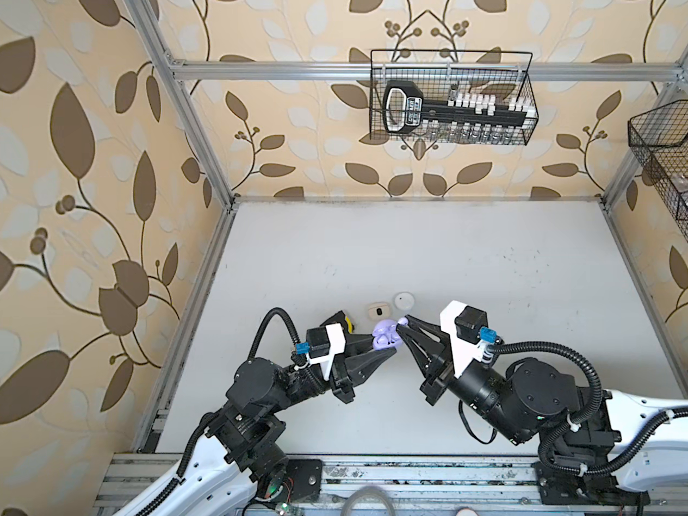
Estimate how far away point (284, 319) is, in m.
0.554
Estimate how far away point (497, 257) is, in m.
1.093
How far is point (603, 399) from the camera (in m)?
0.477
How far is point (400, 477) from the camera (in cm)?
75.8
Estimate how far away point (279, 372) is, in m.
0.543
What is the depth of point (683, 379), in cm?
92.5
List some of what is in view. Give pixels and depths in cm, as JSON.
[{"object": "aluminium base rail", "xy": [377, 498], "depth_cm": 69.7}, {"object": "grey tape roll", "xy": [346, 511], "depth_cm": 68.6}]
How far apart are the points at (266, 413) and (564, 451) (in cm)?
37.7
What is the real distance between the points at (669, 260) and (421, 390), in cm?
83.5
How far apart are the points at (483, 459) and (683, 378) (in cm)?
52.8
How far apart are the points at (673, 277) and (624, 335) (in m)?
0.207
